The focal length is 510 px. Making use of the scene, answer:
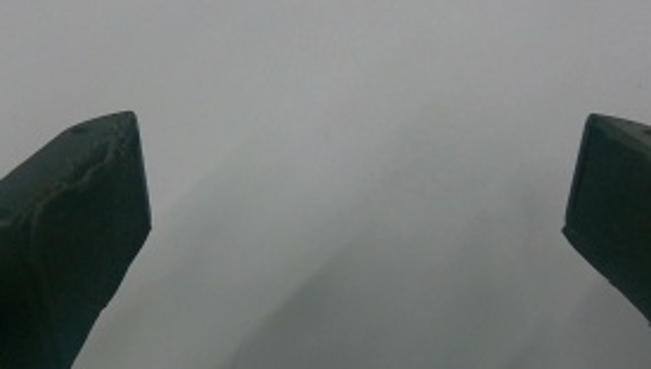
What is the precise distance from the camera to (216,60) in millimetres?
163

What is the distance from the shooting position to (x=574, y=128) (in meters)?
0.129

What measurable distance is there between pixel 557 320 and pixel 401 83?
74 millimetres

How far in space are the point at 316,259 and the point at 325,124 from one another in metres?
0.040

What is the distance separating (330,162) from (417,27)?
55mm

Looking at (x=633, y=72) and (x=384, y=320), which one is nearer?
(x=384, y=320)

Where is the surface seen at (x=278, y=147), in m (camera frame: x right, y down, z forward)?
(-0.013, -0.010, 0.141)

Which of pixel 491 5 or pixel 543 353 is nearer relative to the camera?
pixel 543 353

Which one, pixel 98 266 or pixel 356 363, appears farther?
pixel 356 363

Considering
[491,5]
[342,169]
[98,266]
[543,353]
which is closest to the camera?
[98,266]

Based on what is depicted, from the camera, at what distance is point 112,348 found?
0.386ft

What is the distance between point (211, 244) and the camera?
128mm

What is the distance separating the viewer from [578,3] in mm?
151

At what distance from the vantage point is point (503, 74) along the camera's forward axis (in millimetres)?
142

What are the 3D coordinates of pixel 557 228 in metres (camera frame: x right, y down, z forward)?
(0.053, 0.010, 0.117)

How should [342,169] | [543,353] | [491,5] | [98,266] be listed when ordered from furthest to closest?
[491,5]
[342,169]
[543,353]
[98,266]

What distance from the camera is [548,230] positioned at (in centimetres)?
11.6

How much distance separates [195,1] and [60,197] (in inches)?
5.11

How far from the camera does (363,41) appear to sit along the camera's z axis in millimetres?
157

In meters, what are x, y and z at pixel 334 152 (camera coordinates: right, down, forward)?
(0.003, -0.009, 0.137)

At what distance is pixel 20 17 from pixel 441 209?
0.176 meters

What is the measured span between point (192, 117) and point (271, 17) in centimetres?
4.5

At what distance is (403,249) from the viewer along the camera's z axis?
12.0cm
